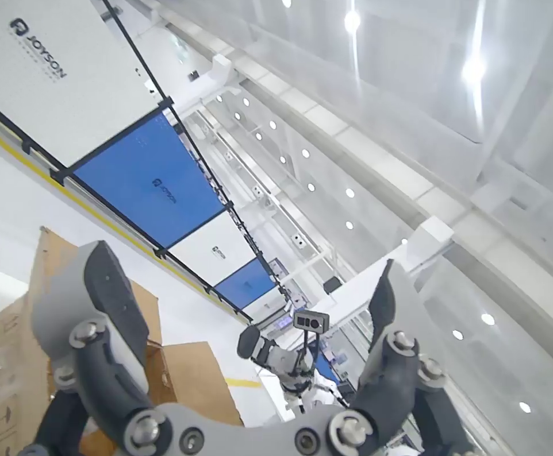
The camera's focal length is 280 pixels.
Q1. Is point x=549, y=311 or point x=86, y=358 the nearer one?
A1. point x=86, y=358

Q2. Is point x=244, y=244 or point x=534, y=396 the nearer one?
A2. point x=244, y=244

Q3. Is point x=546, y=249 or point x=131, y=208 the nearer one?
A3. point x=131, y=208

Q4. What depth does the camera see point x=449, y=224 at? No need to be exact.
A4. 6.5 m

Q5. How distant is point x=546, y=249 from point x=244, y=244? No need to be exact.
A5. 6.3 m

